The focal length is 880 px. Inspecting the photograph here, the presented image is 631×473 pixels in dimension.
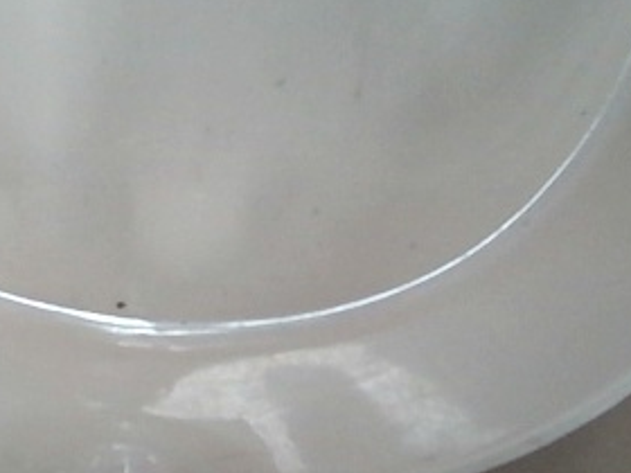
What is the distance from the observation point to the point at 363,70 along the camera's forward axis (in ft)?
0.593

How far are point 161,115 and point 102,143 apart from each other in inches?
0.52

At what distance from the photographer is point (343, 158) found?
183 mm

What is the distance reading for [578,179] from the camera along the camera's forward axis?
0.185m

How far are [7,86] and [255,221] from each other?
0.058 m

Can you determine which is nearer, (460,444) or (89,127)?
(460,444)

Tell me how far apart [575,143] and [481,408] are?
6.9 centimetres

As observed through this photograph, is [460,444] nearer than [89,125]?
Yes

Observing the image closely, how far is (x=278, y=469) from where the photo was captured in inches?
5.37

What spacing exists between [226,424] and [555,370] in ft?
0.182

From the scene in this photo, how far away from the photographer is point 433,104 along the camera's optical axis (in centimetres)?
18.3

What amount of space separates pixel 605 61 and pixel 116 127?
0.098m

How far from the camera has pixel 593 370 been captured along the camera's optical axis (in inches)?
5.40

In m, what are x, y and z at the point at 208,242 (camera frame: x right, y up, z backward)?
(-0.023, -0.001, -0.183)

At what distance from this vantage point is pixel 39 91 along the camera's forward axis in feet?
0.575

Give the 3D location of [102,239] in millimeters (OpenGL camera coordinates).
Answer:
(-45, -1, -181)

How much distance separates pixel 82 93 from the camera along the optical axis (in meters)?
0.176

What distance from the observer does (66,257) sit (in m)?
0.181

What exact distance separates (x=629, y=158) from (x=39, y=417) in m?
0.120

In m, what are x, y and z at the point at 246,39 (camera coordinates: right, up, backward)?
(-0.014, 0.039, -0.178)
